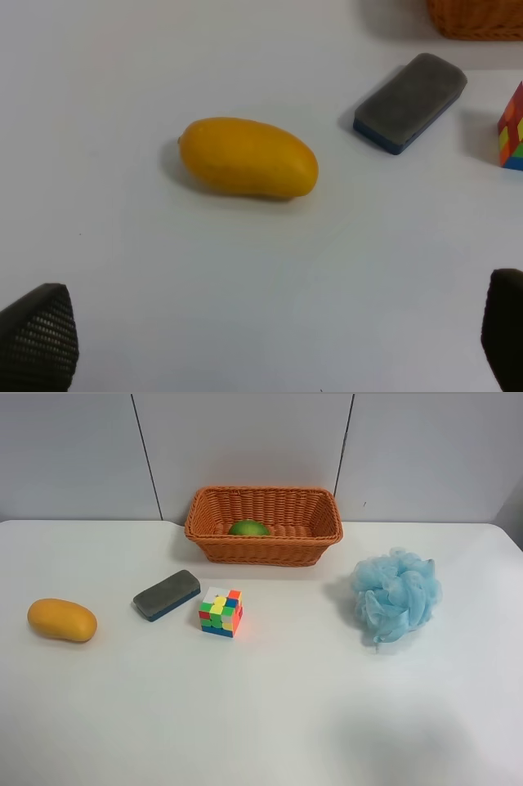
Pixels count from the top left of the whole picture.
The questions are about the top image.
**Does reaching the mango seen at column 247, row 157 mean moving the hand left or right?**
Looks like left.

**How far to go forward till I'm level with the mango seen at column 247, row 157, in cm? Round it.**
Still 20 centimeters.

